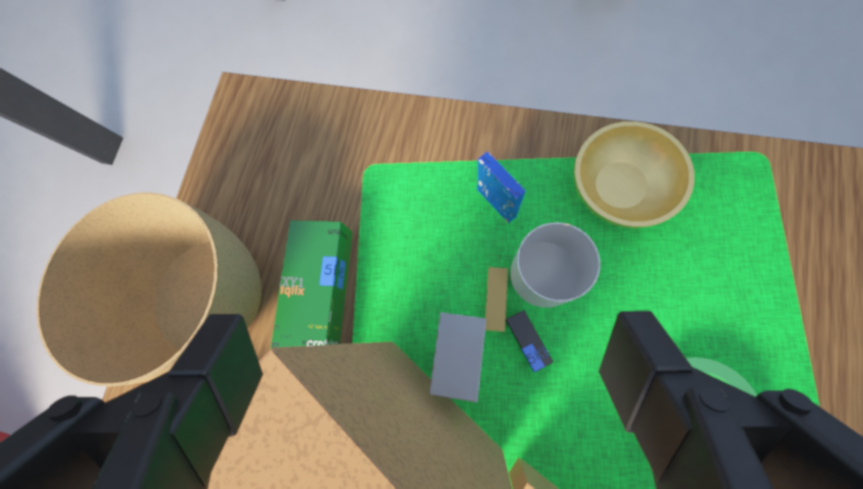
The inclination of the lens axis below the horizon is 75 deg.
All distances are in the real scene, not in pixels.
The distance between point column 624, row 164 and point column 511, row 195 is 16.3 centimeters.
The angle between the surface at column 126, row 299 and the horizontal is 72 deg.
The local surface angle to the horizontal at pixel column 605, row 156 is 34 deg.
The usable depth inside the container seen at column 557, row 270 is 6.8 centimeters.
